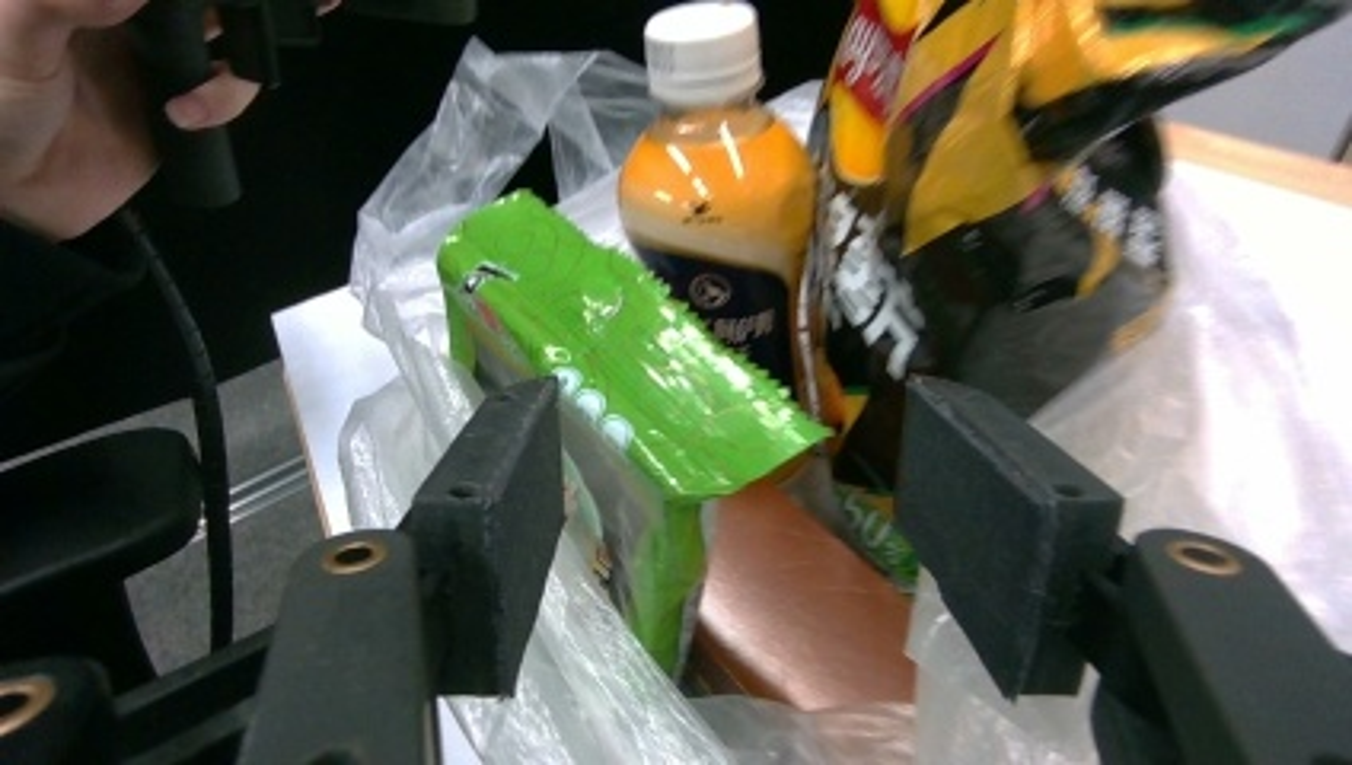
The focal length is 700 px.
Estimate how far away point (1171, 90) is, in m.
0.09
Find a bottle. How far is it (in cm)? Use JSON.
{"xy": [715, 173], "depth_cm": 19.0}
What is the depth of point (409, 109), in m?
1.14
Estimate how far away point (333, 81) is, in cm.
106.8
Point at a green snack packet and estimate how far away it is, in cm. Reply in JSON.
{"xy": [559, 310], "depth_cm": 15.6}
